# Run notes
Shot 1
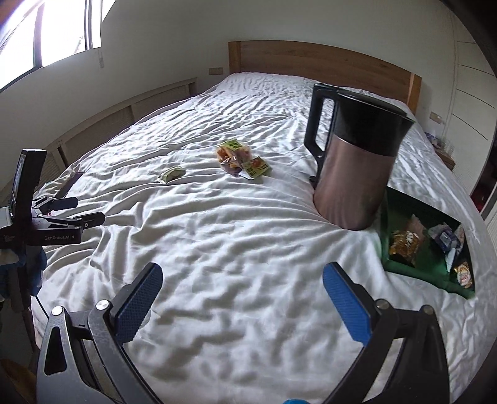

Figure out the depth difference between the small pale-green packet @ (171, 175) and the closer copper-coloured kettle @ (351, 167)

14.6 centimetres

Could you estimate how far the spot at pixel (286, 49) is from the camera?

123.0 centimetres

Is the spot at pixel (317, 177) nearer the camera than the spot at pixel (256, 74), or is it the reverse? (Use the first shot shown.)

the spot at pixel (317, 177)

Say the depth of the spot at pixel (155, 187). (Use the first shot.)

39.3 centimetres

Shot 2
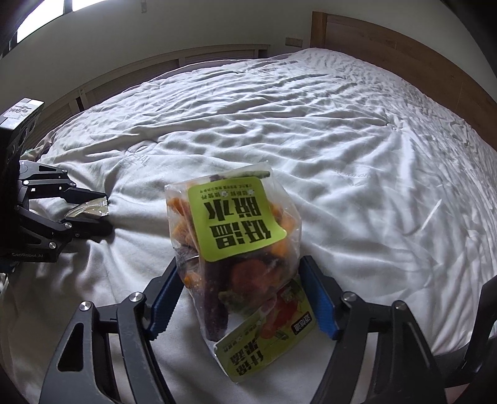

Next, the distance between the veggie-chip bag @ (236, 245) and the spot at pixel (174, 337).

7.3 centimetres

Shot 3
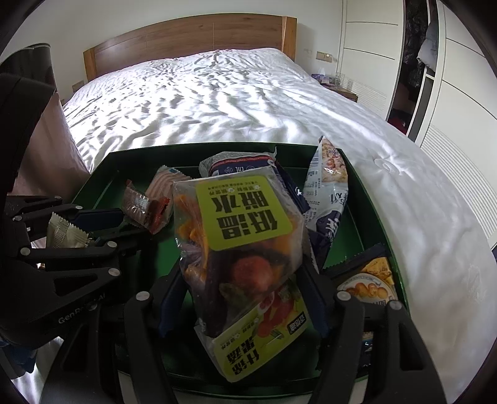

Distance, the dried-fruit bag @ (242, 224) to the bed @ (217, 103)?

37.3 centimetres

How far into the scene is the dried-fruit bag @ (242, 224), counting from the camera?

8.7 centimetres

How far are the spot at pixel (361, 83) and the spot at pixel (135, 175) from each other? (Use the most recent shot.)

170.6 centimetres

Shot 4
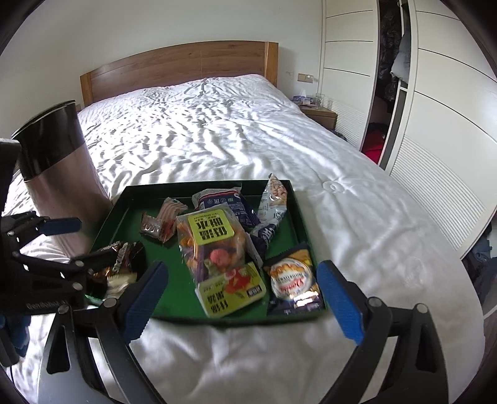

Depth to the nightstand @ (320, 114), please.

139.7 centimetres

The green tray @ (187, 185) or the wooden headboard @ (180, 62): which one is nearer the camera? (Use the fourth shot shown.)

the green tray

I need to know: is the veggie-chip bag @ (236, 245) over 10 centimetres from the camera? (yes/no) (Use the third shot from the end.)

no

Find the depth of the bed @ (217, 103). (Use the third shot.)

37.1 centimetres

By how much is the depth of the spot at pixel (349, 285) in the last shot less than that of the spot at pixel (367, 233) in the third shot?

5.7 centimetres

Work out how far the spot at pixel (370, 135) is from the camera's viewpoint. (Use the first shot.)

22.4 centimetres

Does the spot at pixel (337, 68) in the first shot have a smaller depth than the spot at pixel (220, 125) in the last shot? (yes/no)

no

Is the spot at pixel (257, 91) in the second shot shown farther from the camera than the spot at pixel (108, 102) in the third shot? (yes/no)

no

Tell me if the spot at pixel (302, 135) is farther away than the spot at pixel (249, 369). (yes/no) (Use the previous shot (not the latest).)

yes

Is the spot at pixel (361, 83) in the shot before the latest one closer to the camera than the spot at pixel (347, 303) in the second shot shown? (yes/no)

no

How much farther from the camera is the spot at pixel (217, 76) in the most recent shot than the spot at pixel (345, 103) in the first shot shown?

108.9 centimetres

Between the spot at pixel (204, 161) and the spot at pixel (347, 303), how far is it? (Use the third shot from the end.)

16.7 centimetres

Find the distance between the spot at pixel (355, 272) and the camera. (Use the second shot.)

11.3 centimetres

